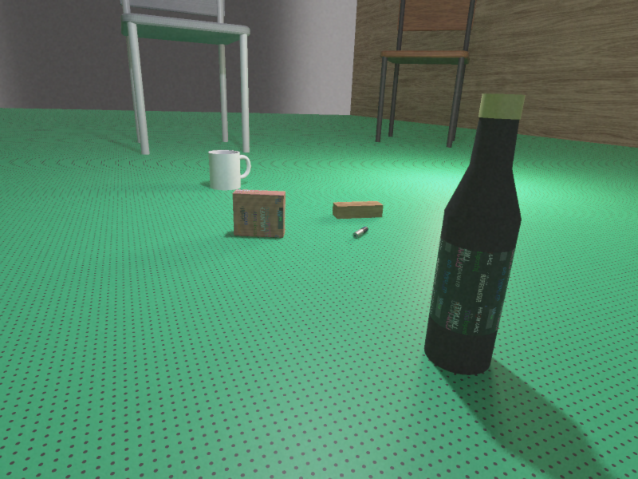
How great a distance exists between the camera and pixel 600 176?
1404mm

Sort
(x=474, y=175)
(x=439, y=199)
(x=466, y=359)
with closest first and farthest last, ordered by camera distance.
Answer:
(x=474, y=175) < (x=466, y=359) < (x=439, y=199)

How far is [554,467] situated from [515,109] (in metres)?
0.246

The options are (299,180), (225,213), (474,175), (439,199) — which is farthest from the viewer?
(299,180)

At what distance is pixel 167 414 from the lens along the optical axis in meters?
0.295

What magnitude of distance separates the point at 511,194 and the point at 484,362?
14.9 cm

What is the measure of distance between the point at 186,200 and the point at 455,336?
68.9 centimetres

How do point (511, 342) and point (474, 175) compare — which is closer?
point (474, 175)

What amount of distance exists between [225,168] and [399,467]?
32.34 inches

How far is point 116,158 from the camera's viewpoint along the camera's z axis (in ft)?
4.486

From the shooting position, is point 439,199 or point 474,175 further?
point 439,199

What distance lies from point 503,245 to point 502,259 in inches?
0.45

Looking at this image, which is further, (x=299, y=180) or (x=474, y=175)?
(x=299, y=180)

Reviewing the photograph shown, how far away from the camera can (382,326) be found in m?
0.421

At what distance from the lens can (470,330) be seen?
336mm

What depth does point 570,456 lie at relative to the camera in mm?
273

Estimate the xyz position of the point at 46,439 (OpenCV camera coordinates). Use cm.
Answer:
(-18.4, 13.5, 27.0)

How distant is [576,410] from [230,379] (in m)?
0.276

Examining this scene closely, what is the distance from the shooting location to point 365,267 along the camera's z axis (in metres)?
0.564

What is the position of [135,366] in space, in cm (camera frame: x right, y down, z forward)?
(-15.8, 10.9, 34.4)

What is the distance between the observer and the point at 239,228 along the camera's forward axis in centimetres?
66.5

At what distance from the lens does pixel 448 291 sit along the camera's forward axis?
0.337 metres

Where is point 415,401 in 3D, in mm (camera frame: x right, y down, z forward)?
(77, 128, 317)
